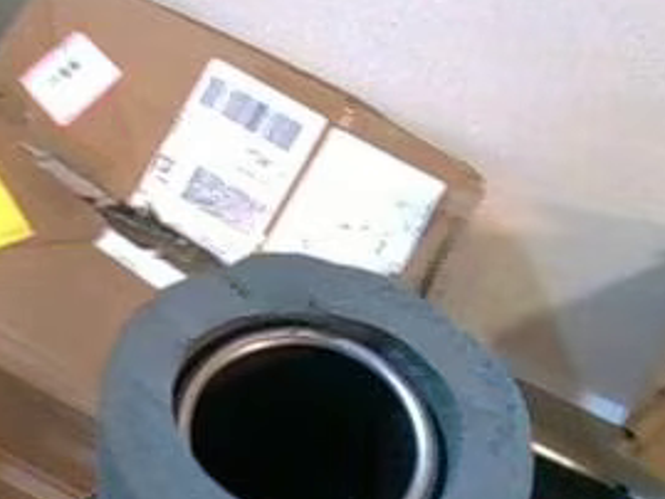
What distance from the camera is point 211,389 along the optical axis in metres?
0.068

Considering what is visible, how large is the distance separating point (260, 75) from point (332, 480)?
0.698m

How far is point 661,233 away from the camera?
744mm

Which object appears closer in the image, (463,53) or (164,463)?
(164,463)

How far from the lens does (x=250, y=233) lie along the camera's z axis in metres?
0.737

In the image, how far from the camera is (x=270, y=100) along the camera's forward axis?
0.752 meters

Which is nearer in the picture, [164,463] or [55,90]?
[164,463]

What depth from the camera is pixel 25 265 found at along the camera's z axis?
0.640m

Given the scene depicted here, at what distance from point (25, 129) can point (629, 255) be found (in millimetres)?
448

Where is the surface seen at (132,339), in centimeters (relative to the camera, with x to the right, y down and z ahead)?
(-1.4, 0.6, 6.7)

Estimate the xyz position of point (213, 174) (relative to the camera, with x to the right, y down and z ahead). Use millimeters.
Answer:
(-89, -55, 738)

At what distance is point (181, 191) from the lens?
2.401 ft

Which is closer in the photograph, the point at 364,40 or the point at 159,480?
the point at 159,480

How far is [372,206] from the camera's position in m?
0.742

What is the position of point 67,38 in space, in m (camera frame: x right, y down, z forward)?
(-0.197, -0.157, 0.731)

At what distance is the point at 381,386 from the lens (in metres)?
0.071

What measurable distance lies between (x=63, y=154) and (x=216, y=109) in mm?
121

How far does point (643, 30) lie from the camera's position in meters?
0.638

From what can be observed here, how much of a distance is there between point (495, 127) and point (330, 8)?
14.2 cm

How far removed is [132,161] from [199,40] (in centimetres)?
10.7

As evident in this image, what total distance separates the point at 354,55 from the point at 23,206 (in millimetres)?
258
